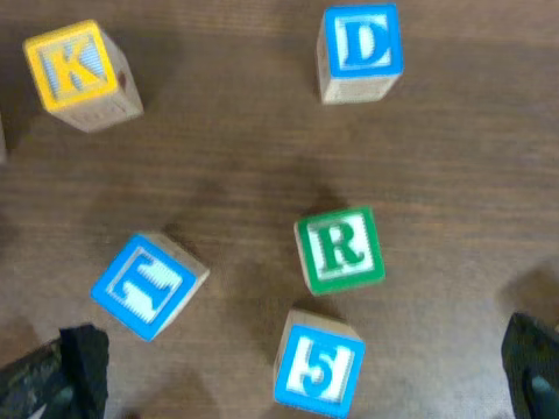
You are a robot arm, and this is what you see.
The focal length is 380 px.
1. To slide the yellow-faced cube at <85, 83> to the horizontal centre of the photo, which way should it move, right or left?
right
2. If you had to nudge the yellow-faced cube at <85, 83> into the gripper's reach, which direction, right or left, in the camera frame would you nudge it?
right
3. After mirroring the image top-to-bottom, is the blue-topped cube at <149, 283> on the right or left side?
left
4. From the camera's viewpoint, on which side of the blue-topped cube at <149, 283> is the green-faced cube at <335, 234> not located: left or right?
left
